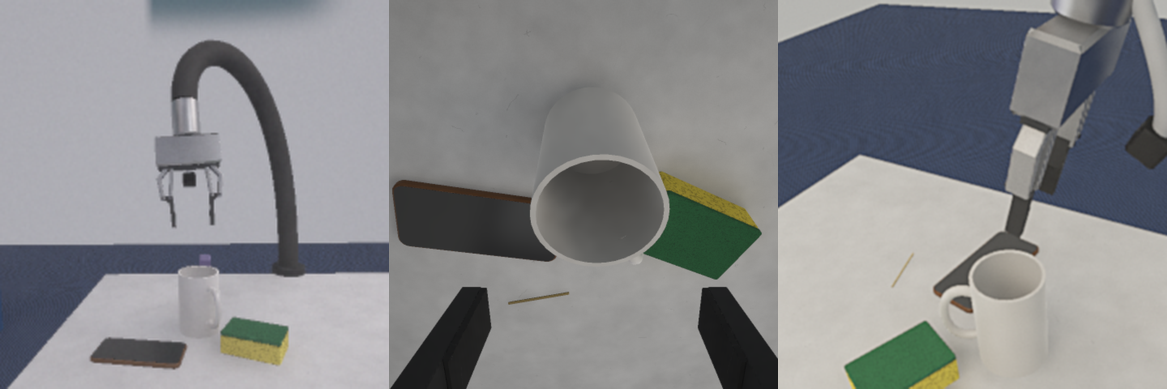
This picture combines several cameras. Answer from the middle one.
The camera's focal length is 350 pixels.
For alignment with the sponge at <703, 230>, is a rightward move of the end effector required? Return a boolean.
true
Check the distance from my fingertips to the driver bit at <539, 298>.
about 29.3 centimeters
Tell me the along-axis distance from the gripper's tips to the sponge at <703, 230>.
about 17.8 centimeters
